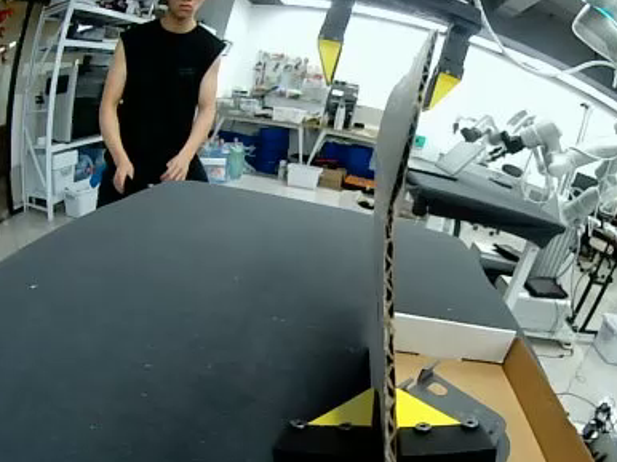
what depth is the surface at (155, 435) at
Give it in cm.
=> That's 17 cm.
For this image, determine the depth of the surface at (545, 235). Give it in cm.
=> 120 cm or so.
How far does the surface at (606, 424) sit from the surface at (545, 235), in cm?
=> It's about 97 cm.
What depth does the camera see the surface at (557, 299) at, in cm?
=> The surface at (557, 299) sits about 144 cm away.
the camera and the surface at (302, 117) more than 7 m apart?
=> No
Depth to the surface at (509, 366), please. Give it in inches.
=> Roughly 10 in.
